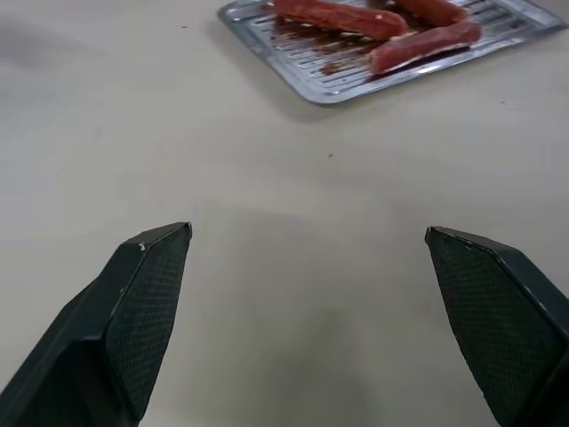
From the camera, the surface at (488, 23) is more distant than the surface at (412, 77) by 0.033 meters.
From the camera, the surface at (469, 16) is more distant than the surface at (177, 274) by 0.128 meters.
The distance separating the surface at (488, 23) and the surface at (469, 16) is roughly 0.018 meters.
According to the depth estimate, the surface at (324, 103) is 0.179 meters from the camera.
